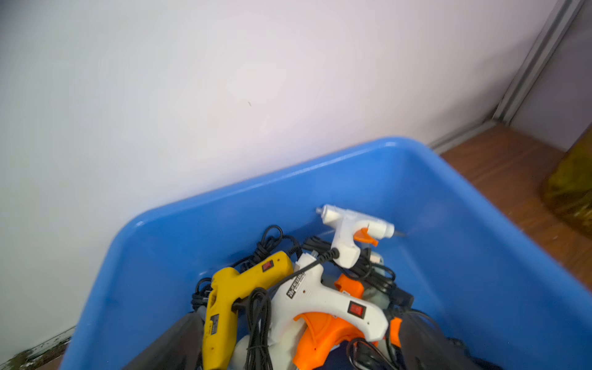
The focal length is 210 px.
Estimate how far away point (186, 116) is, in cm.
20.0
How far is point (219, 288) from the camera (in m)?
0.247
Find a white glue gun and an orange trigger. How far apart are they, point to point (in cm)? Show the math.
White glue gun: pixel (303, 296), depth ≈ 20.2 cm
Orange trigger: pixel (360, 236), depth ≈ 23.3 cm
Offset across the image ≈ 8.2 cm
Depth offset = 23.3 - 20.2 = 3.1 cm
Straight-line distance = √(offset across the image² + depth offset²) = √(8.2² + 3.1²) = 8.8 cm
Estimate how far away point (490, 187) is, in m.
0.332
